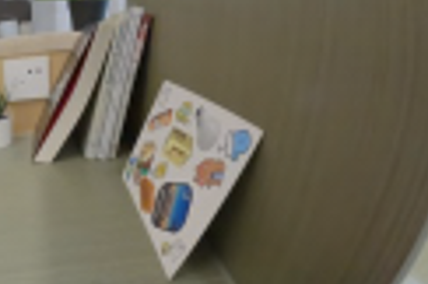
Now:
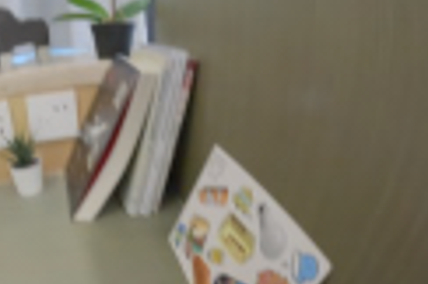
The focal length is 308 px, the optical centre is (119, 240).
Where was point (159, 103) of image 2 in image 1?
[116, 50]
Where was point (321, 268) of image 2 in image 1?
[253, 137]
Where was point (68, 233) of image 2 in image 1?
[27, 172]
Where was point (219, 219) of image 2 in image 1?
[163, 137]
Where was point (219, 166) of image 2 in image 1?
[166, 94]
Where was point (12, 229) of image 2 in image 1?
out of view
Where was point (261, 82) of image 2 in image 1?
[194, 8]
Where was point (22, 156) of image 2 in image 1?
out of view
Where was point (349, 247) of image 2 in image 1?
[274, 102]
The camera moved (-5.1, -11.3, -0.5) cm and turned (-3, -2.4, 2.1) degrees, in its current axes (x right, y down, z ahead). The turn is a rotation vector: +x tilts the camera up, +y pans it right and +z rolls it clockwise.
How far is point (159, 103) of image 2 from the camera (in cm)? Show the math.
Match in image 1: (116, 50)
Lens distortion: too large to triangulate
Estimated depth ≈ 37.2 cm
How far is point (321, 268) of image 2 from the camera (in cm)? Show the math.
Match in image 1: (253, 137)
Lens distortion: too large to triangulate
Estimated depth ≈ 20.2 cm
